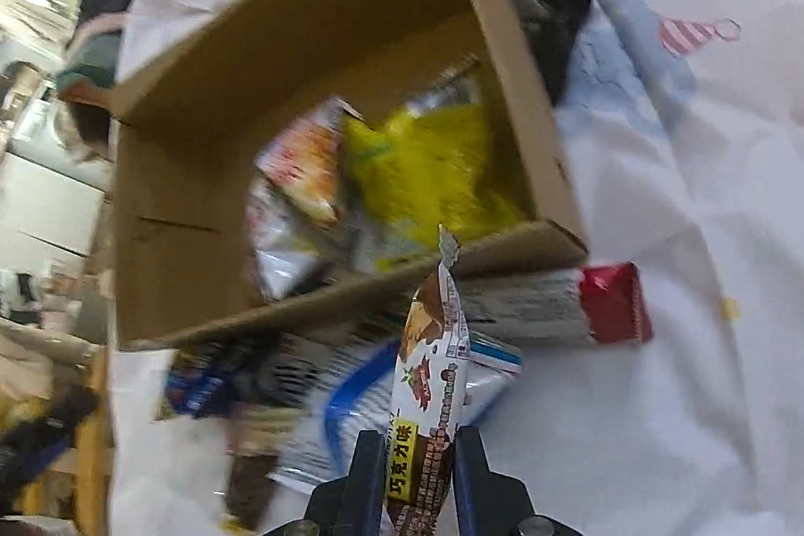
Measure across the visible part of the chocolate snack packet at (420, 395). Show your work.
Real size ≈ 1.9 cm
Edge pixels: (392, 392), (466, 400)
Size in pixels = sqrt((466 - 392)^2 + (400 - 392)^2) = 74 px
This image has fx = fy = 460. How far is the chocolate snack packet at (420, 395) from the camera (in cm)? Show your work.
Depth = focal length * real size / size in pixels = 460 * 1.9 / 74 = 11.8 cm
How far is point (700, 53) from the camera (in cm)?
19.1
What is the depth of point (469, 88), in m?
0.215
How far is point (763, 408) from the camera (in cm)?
14.9
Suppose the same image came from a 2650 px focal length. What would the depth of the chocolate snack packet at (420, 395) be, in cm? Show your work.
Depth = focal length * real size / size in pixels = 2650 * 1.9 / 74 = 68.0 cm
